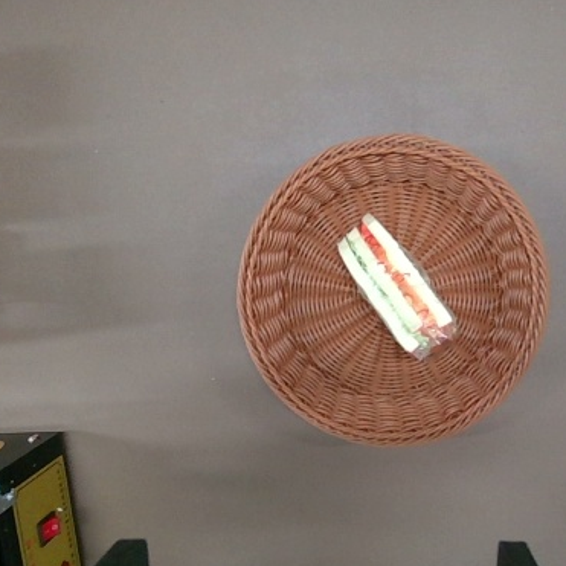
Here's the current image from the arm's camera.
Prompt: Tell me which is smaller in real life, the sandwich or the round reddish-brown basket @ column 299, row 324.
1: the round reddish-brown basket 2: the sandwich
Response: 2

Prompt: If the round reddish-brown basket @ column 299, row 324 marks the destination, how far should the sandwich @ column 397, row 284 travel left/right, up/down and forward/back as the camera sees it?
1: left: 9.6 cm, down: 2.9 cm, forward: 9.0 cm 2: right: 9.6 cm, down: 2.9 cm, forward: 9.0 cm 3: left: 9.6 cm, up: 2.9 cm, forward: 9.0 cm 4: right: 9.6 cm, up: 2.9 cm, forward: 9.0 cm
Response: 1

